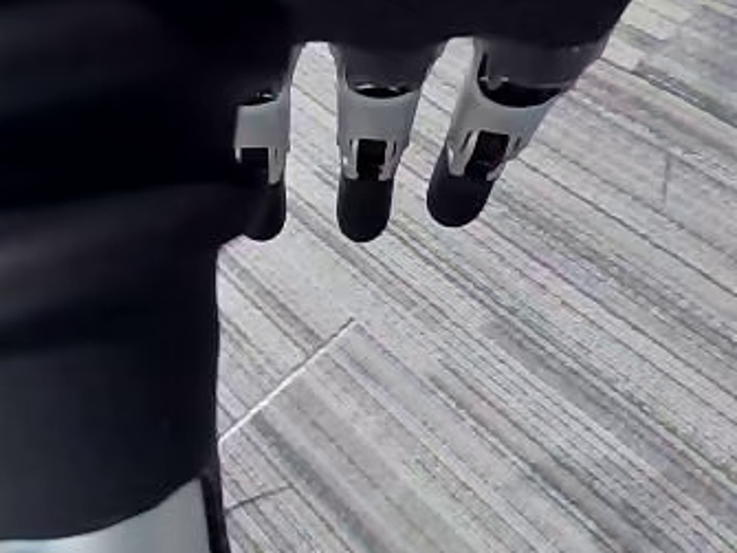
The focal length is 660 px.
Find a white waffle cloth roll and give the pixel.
Not in this picture.
Can you estimate how far the spot at pixel (249, 309) is from the spot at pixel (474, 309)? Report lengths in mm.
190 millimeters.
Locate a grey striped floor with one point.
(630, 417)
